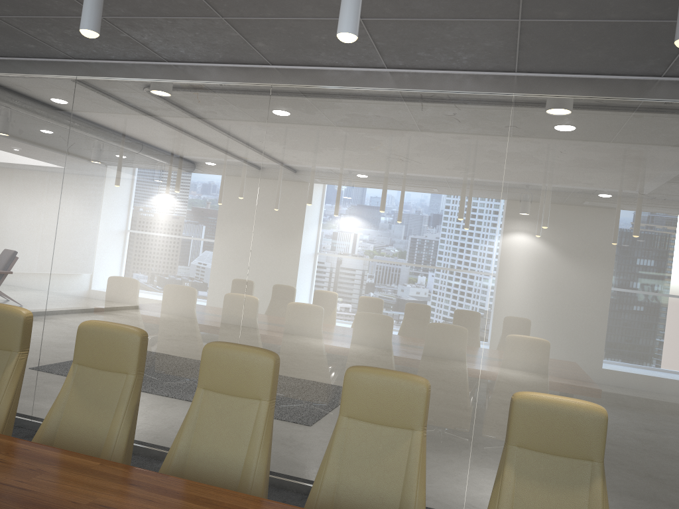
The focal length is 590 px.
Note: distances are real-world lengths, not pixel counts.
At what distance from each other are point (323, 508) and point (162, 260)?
10.2 ft

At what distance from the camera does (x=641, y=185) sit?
423 centimetres

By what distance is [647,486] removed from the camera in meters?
4.13

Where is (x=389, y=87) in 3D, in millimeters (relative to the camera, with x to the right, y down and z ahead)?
(403, -1347, 4730)

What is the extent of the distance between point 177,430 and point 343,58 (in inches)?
135

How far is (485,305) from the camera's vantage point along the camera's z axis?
176 inches

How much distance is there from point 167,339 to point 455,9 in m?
3.54

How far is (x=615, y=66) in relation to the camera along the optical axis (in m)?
4.11

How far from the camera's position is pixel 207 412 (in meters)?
3.08

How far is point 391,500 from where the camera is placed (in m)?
2.74

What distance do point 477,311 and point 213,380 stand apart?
2.22m

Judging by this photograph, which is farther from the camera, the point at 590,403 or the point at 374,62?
the point at 374,62

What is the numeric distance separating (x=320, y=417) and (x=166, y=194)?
2.38 meters

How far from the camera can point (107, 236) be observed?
213 inches

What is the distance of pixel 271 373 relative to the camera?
3.04 meters

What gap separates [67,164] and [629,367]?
510 cm

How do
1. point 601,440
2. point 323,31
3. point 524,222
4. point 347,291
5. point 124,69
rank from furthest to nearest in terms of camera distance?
point 124,69, point 347,291, point 524,222, point 323,31, point 601,440

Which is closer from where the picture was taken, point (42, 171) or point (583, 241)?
point (583, 241)

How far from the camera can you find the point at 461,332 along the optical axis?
4.52m

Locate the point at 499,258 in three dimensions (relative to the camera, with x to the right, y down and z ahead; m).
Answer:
(1.22, 0.03, 4.47)

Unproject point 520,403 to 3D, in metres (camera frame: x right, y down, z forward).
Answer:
(0.85, 0.70, 2.77)

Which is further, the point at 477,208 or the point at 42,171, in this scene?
the point at 42,171

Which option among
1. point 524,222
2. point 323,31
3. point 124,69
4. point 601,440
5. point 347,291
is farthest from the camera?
point 124,69
